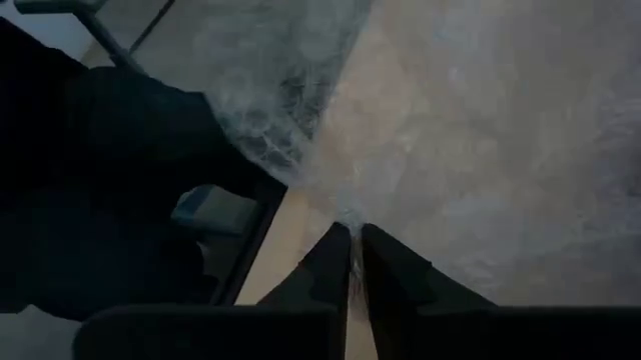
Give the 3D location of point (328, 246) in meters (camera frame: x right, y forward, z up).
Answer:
(0.001, 0.084, -0.017)

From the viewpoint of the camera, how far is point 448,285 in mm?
65

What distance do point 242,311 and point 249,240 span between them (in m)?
0.223

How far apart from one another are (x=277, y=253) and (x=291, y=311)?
0.208 metres

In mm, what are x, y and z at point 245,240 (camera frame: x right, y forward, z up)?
(-59, 250, -46)

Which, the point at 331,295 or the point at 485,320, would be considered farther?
the point at 331,295

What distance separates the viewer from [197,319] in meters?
0.033

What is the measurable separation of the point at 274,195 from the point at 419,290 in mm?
207

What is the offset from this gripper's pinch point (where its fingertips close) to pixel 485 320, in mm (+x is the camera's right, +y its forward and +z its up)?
(9, -71, 2)

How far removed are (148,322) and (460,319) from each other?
38 mm

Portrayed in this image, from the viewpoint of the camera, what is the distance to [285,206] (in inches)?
9.96

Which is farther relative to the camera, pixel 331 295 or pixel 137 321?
pixel 331 295

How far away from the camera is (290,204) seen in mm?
252

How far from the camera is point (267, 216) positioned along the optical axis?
0.255 meters

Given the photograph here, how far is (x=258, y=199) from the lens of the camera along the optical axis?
0.265 m

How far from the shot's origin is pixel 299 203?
0.250 m

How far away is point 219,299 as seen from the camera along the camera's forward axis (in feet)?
0.768

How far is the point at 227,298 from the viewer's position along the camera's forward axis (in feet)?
0.762

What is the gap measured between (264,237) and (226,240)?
0.037m

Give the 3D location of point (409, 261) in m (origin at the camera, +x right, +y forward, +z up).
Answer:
(0.020, 0.075, -0.019)

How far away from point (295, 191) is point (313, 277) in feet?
0.624

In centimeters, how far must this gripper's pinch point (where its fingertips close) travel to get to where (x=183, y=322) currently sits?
8.0
